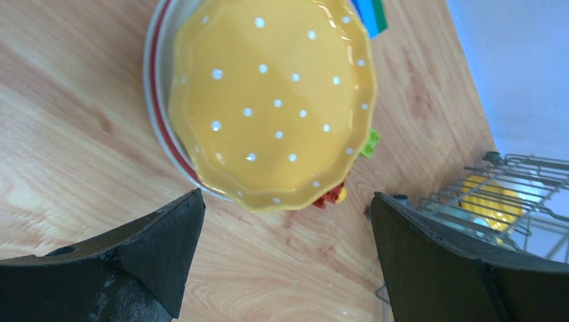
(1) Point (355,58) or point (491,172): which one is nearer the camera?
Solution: Out of point (355,58) and point (491,172), closest to the camera is point (355,58).
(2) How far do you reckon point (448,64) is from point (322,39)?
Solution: The vector from point (448,64) to point (322,39) has a length of 0.348 m.
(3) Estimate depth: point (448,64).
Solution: Seen from the camera, point (448,64) lies at a depth of 0.495 m.
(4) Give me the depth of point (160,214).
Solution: The camera is separated from point (160,214) by 0.108 m.
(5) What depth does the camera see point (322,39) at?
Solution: Point (322,39) lies at roughly 0.256 m from the camera.
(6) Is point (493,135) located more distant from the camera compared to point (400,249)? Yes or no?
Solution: yes
